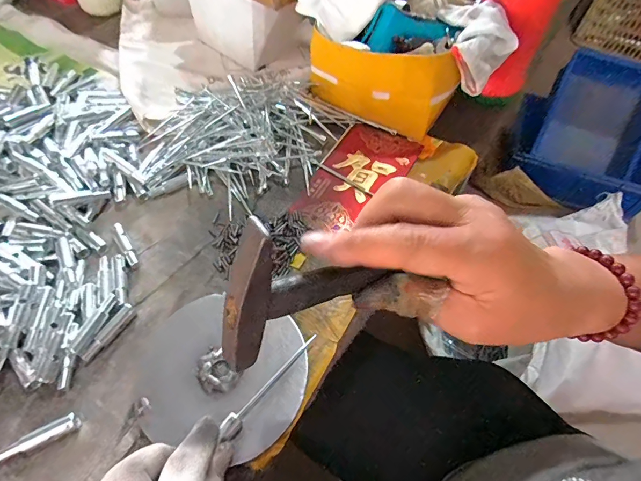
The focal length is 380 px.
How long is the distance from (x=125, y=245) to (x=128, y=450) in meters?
0.175

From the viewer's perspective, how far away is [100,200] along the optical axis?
380 millimetres

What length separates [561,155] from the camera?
1069mm

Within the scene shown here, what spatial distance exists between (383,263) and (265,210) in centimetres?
22.5

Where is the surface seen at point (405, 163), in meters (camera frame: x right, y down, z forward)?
(0.094, -0.086, 0.418)

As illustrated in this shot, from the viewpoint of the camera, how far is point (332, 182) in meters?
0.403

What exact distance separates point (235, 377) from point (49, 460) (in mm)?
136

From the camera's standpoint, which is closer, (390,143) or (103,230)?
(103,230)

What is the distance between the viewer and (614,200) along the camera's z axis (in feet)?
3.108

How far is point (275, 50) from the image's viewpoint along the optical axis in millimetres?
561

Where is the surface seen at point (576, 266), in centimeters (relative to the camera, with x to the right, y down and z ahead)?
(15.6, 1.6, 23.0)

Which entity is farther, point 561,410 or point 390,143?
point 561,410

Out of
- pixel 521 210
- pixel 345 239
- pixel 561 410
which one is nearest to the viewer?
pixel 345 239

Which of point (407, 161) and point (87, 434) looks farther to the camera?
point (407, 161)

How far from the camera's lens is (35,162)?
0.385 metres

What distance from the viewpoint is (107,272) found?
0.335m

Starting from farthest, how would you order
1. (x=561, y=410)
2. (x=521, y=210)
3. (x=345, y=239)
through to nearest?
(x=521, y=210) > (x=561, y=410) > (x=345, y=239)

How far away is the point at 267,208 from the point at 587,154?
1.057 metres

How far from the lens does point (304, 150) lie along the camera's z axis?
42.8cm

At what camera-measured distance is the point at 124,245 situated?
0.354 metres

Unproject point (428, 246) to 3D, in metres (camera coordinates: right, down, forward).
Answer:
(0.050, 0.003, 0.174)

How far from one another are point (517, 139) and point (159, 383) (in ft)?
3.678

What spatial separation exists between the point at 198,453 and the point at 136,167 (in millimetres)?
297
